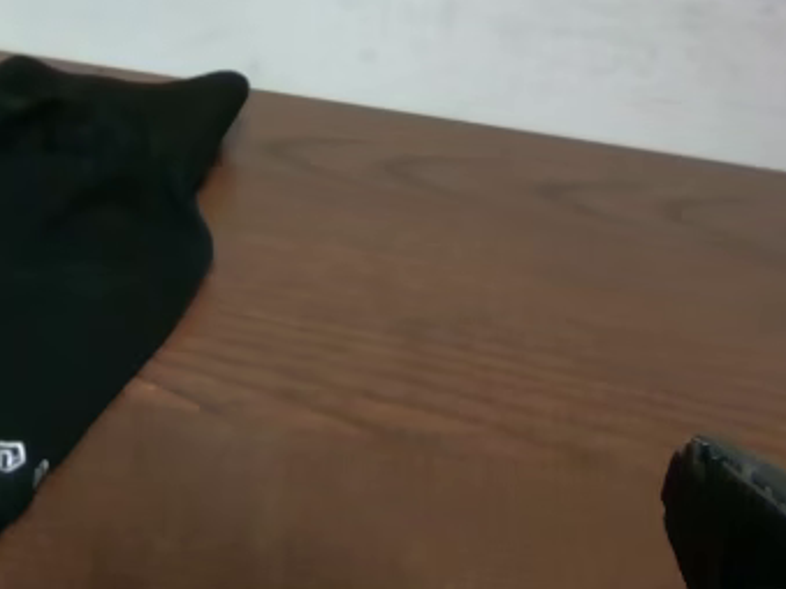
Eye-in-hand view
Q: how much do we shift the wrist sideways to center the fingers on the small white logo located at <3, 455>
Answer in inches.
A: 4.5 in left.
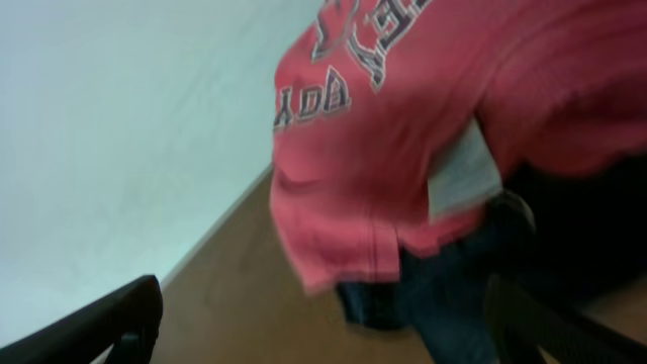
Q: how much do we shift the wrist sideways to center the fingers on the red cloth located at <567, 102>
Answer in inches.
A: 3.9 in right.
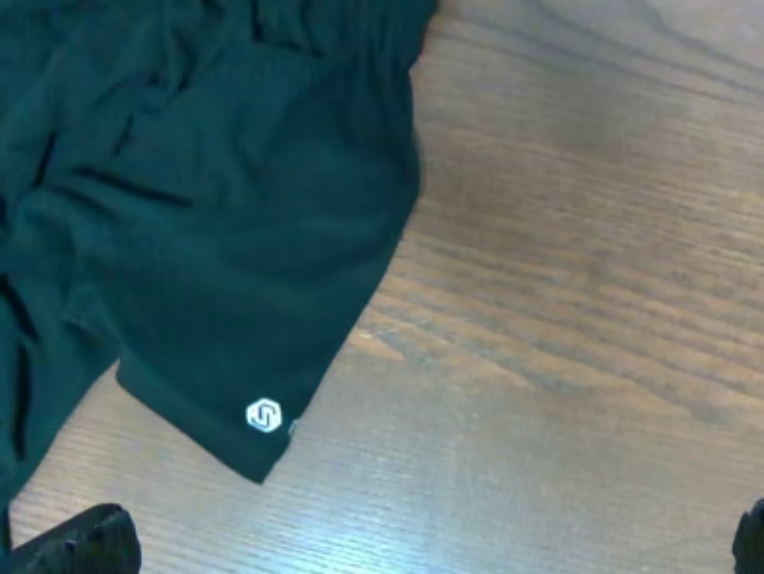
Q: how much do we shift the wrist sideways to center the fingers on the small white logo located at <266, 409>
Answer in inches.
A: 3.7 in left.
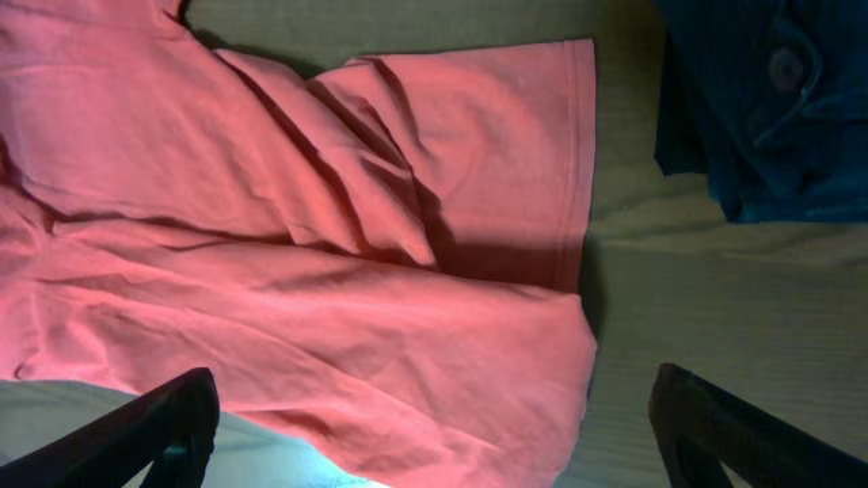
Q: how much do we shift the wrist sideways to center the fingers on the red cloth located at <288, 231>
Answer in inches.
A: 4.3 in left.
